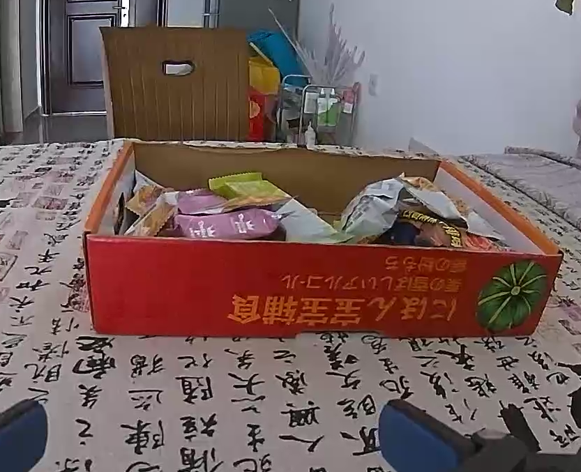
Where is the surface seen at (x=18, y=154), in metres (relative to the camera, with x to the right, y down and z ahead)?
(-0.381, -0.123, 0.663)

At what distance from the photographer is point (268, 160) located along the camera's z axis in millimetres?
509

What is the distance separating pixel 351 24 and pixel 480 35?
1.042 m

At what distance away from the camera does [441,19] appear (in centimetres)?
154.4

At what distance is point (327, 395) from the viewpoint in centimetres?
28.5

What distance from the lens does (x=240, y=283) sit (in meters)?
0.306

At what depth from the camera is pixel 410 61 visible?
1774 mm

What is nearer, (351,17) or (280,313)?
(280,313)

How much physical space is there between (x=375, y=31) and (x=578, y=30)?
1.155m

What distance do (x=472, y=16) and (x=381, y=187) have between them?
1.233m

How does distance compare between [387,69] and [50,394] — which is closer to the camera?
[50,394]

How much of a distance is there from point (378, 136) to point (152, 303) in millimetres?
1852

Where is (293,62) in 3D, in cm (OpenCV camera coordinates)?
(3.7, -93.2, 270.3)

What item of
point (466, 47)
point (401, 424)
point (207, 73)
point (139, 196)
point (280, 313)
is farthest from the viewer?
point (466, 47)

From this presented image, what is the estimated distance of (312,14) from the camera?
281.2cm

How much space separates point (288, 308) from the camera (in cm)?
31.9

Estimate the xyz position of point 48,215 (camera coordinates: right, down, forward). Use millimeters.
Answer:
(-235, -23, 472)

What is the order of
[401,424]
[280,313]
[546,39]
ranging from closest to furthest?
[401,424] → [280,313] → [546,39]

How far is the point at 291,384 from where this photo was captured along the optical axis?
0.291 m

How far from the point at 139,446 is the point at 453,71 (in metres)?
1.531

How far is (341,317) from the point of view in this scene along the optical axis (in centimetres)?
32.9

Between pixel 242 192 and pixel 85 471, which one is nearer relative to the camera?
pixel 85 471

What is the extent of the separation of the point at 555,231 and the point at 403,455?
58.3cm
